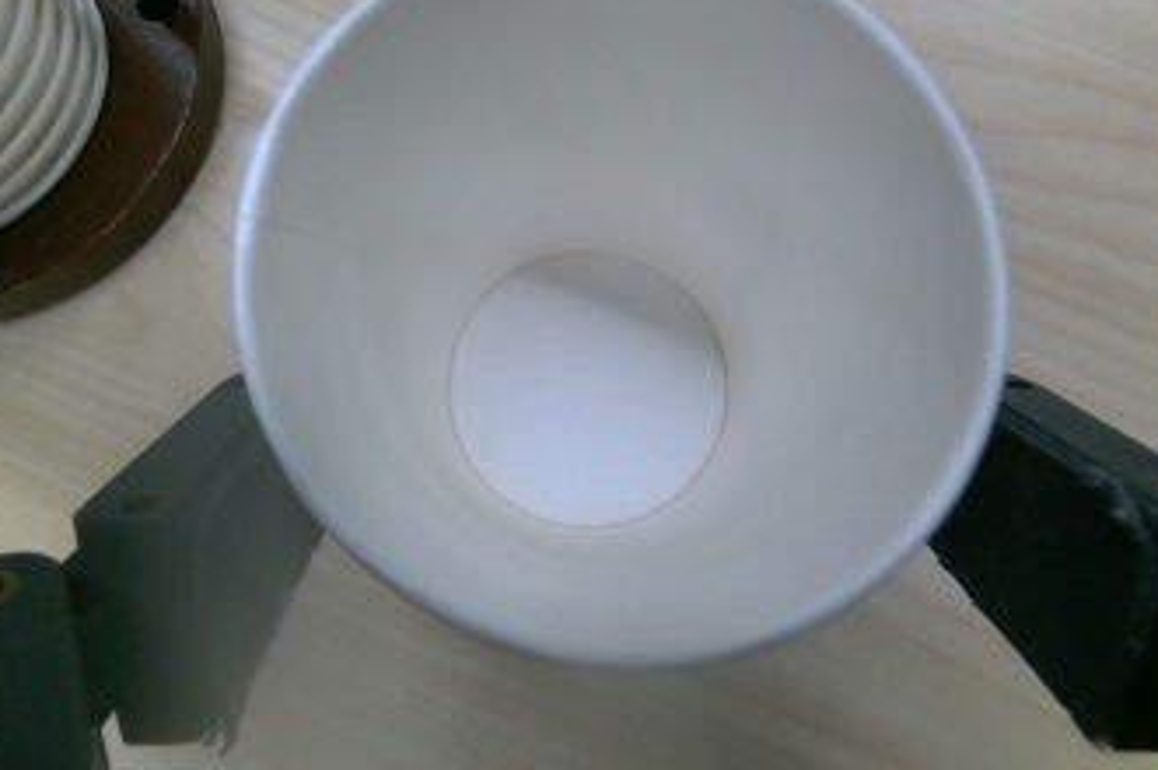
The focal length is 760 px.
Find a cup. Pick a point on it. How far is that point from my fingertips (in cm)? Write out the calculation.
Where the fingertips would meet: pixel (608, 393), depth ≈ 11.2 cm
Cup: pixel (624, 278), depth ≈ 15.1 cm
Ahead = object depth − fingertip depth = 15.1 − 11.2 = 3.9 cm
Right of the fingertips ≈ 0.6 cm
Down from the fingertips ≈ -2.1 cm
Distance = √(ahead² + right² + down²) = √(3.9² + 0.6² + (-2.1)²) = 4.5 cm
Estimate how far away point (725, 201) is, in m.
0.121
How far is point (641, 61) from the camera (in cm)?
10.3
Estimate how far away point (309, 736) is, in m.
0.137
